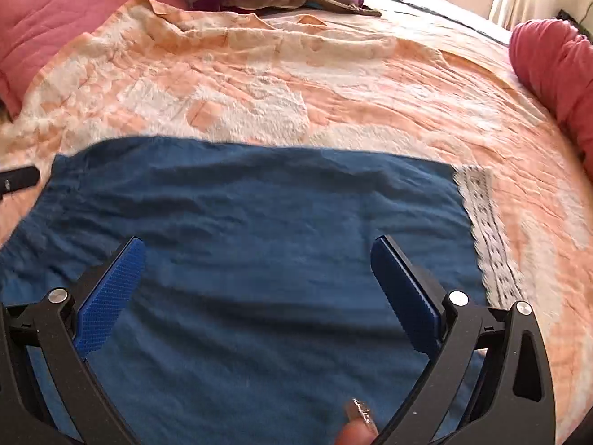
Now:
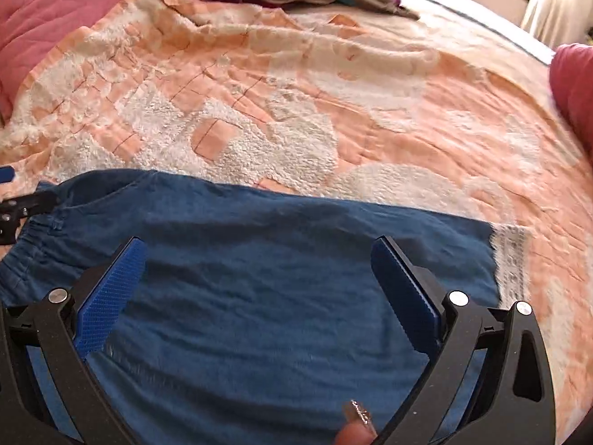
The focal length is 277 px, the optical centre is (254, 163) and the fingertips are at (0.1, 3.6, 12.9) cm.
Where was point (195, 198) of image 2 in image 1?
[195, 152]
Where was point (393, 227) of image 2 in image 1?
[360, 165]
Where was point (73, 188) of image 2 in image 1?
[88, 154]
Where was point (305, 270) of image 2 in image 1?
[291, 198]
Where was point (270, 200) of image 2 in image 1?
[257, 150]
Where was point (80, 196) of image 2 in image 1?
[95, 160]
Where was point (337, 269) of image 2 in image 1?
[318, 197]
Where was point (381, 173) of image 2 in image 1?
[347, 131]
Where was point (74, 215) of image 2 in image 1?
[91, 175]
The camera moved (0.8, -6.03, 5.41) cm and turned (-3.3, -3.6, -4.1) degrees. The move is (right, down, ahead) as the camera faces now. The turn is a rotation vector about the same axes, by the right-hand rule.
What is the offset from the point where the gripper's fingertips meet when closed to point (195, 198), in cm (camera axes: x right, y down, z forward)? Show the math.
In image 1: (195, 152)
Lens distortion: small
With the camera's turn undone = (195, 152) rotated by (3.3, 3.6, 4.1) degrees = (214, 133)
Parallax in y = 133 - 198 = -65 px
Pixels from centre = 133 - 163 = -30 px
Depth = (focal length · move down - pixels from centre · move ahead) / parallax = (277 · (-6.03) - (-30) · 5.41) / (-65) = (-1670.31 - (-162.3)) / (-65) = -1508.01 / (-65) = 23.2 cm
Right of the camera ≈ -5.1 cm
Down from the camera ≈ 3.0 cm
From the fingertips = (right, down, depth) - fingertips = (-5.1, 3.0, 23.2) - (0.1, 3.6, 12.9) = (-5.2, -0.6, 10.3) cm
If I closed now, would that point be between the fingertips? no
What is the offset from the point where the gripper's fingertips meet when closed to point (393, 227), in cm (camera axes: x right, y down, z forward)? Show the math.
In image 1: (360, 165)
Lens distortion: too large to triangulate
Depth ≈ 20.8 cm
Right of the camera ≈ 11.6 cm
Down from the camera ≈ 5.4 cm
From the fingertips = (right, down, depth) - fingertips = (11.6, 5.4, 20.8) - (0.1, 3.6, 12.9) = (11.5, 1.8, 7.9) cm
If I closed now, would that point be between the fingertips? no
